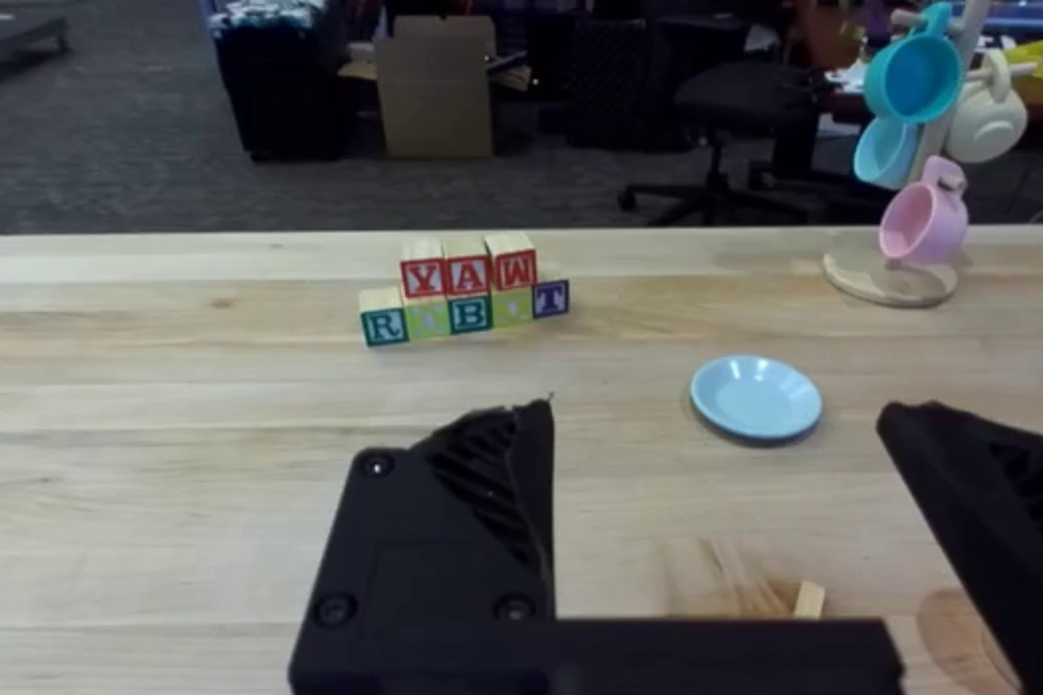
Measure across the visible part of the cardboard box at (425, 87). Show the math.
Actual size: about 45.3 cm
Edge pixels: (378, 87), (487, 87)
Apparent size = 487 - 378 = 109 px
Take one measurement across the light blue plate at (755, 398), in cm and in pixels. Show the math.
Actual size: about 7.9 cm
Edge pixels: (692, 397), (819, 397)
Apparent size = 819 - 692 = 127 px
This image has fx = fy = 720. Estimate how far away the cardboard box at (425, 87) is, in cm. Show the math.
Distance = focal length * actual size / apparent size = 720 * 45.3 / 109 = 299.2 cm
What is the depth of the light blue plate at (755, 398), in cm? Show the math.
Distance = focal length * actual size / apparent size = 720 * 7.9 / 127 = 44.8 cm
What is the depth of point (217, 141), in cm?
339.0
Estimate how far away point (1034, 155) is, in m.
2.96
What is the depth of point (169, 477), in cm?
41.1
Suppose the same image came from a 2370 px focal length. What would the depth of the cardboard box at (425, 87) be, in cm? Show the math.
Distance = focal length * actual size / apparent size = 2370 * 45.3 / 109 = 985.0 cm
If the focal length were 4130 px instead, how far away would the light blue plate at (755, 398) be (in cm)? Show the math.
Distance = focal length * actual size / apparent size = 4130 * 7.9 / 127 = 256.9 cm
